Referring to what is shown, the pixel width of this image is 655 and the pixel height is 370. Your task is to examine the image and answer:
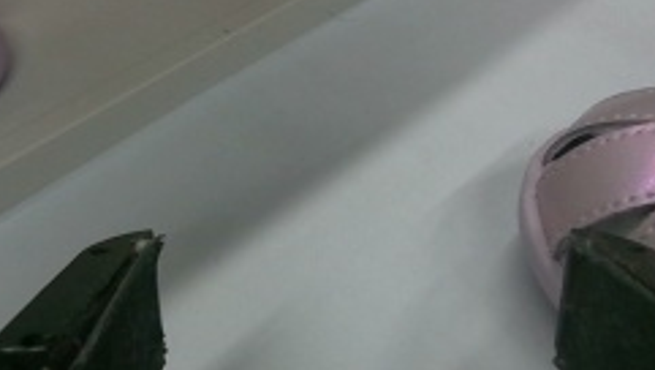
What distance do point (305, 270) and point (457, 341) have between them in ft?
0.12

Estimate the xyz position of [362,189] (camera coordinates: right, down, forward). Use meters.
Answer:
(0.009, 0.001, 0.149)

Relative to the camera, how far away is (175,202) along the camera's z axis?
0.14m

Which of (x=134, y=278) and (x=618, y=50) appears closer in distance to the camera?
(x=134, y=278)

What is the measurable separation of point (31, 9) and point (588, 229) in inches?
6.76

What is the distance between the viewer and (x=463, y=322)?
12.5cm

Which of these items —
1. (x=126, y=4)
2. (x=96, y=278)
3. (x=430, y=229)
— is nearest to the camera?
(x=96, y=278)

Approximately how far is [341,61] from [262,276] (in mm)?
78

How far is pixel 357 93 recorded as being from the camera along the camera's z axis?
0.17m

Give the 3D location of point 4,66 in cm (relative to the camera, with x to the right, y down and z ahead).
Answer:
(-8.7, -3.2, 15.9)

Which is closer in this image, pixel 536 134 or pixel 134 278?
pixel 134 278

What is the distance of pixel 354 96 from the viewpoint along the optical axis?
6.71 inches

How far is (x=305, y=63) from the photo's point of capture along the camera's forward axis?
180mm

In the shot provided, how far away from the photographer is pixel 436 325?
125 millimetres

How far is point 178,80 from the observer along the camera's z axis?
0.16 meters

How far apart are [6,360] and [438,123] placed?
126mm

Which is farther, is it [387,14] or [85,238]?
[387,14]

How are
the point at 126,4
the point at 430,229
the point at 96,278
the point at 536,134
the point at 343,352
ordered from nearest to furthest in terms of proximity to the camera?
the point at 96,278, the point at 343,352, the point at 430,229, the point at 536,134, the point at 126,4

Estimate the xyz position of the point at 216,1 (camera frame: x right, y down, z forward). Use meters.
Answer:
(-0.035, -0.057, 0.186)

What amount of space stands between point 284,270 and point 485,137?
0.07 meters

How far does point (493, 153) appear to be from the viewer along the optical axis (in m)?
0.16

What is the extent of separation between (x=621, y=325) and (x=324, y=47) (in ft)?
0.43

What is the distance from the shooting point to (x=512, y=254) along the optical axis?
0.14 meters
